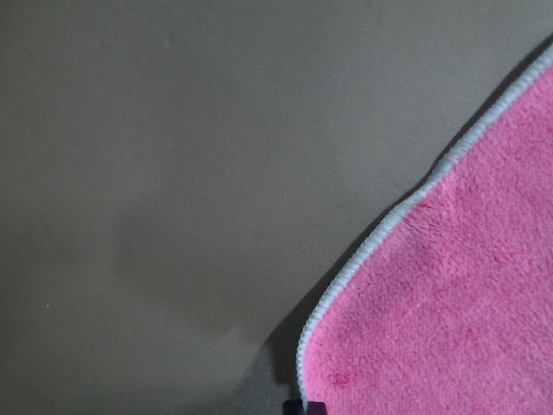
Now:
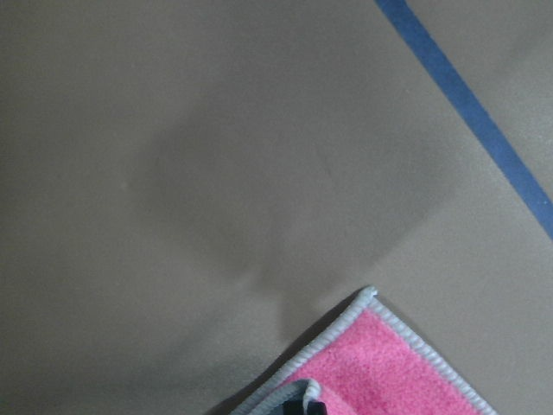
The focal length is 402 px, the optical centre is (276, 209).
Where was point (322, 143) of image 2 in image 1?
out of view
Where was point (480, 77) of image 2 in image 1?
out of view
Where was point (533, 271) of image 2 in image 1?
out of view
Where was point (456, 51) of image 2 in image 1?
out of view
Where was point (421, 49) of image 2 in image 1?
out of view
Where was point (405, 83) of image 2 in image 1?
out of view
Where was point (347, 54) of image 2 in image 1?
out of view
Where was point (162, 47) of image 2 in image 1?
out of view
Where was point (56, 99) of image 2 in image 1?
out of view
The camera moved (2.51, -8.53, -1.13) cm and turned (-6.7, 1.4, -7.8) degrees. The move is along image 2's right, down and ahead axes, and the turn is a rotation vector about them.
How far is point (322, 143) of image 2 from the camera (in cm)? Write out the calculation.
Match in image 1: out of view, so can't triangulate
Estimated depth ≈ 17.8 cm
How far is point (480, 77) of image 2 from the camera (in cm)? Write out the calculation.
Match in image 1: out of view, so can't triangulate
Estimated depth ≈ 17.7 cm
